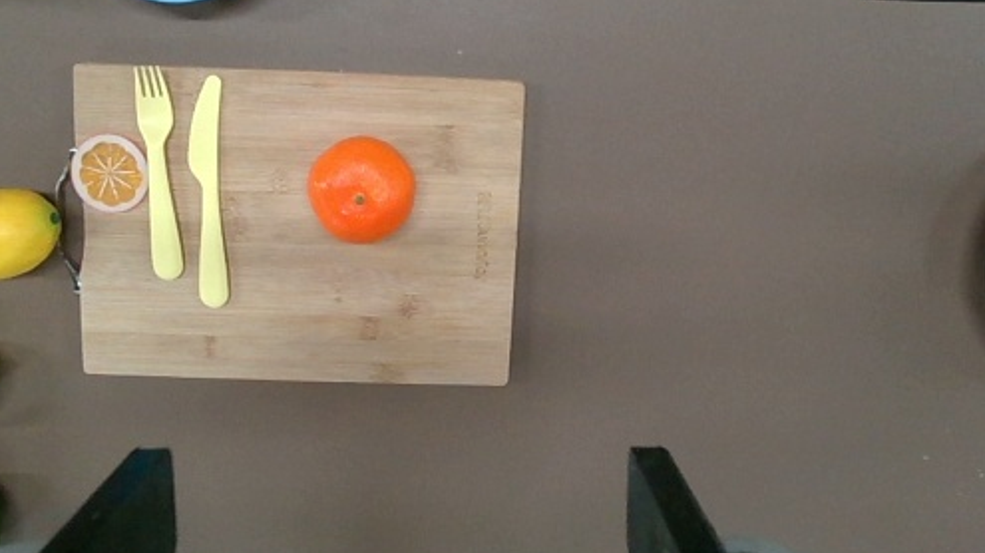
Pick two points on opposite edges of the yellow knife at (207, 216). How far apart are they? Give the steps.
Physical size ≈ 16.5 cm
Edges: (202, 88), (211, 307)
Apparent size = √((211 − 202)² + (307 − 88)²) = 219 px
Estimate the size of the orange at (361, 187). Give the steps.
Physical size ≈ 7.3 cm
Edges: (333, 145), (391, 233)
Apparent size = √((391 − 333)² + (233 − 145)²) = 105 px
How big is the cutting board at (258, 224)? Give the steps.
Physical size ≈ 32.3 cm
Edges: (84, 217), (516, 236)
Apparent size = √((516 − 84)² + (236 − 217)²) = 432 px
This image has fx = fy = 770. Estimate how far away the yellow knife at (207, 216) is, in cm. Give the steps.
Depth = focal length × physical size / apparent size = 770 × 16.5 / 219 = 58.0 cm
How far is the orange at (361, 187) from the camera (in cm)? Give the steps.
Depth = focal length × physical size / apparent size = 770 × 7.3 / 105 = 53.5 cm
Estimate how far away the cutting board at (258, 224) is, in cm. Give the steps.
Depth = focal length × physical size / apparent size = 770 × 32.3 / 432 = 57.6 cm
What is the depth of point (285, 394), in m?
0.613
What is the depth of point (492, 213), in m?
0.587
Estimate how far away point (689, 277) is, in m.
0.612
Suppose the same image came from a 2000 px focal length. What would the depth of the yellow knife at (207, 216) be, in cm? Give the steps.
Depth = focal length × physical size / apparent size = 2000 × 16.5 / 219 = 150.7 cm
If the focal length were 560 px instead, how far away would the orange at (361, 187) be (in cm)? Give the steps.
Depth = focal length × physical size / apparent size = 560 × 7.3 / 105 = 38.9 cm
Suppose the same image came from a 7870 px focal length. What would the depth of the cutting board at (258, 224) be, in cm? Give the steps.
Depth = focal length × physical size / apparent size = 7870 × 32.3 / 432 = 588.4 cm
